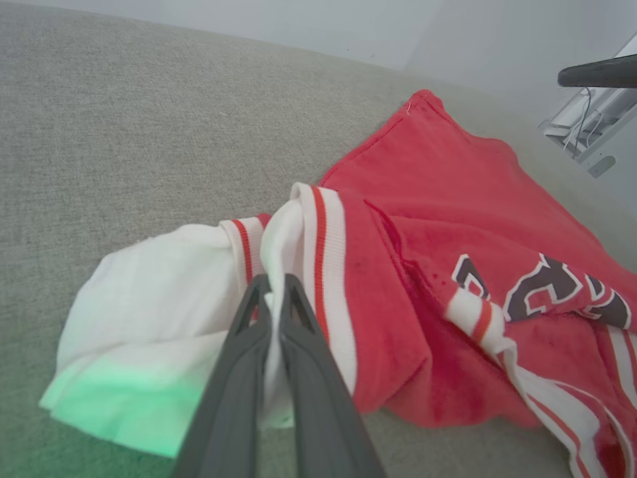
Q: Between point column 533, row 437 and point column 526, row 298, which is at greater depth?
A: point column 526, row 298
Q: Work out how far point column 77, row 134 is from point column 121, row 147. (Unit: cm) Round it.
A: 2 centimetres
Q: farther from camera: point column 610, row 387 than point column 121, row 147?
A: yes
Q: In this picture, how far from the camera is point column 280, row 197 in cm? Round it.
A: 16 centimetres
Q: Can you tell how far point column 77, row 134 is from the camera in cm? Round it.
A: 14 centimetres
Q: Is point column 509, row 455 less than 30 centimetres from the camera?
A: yes
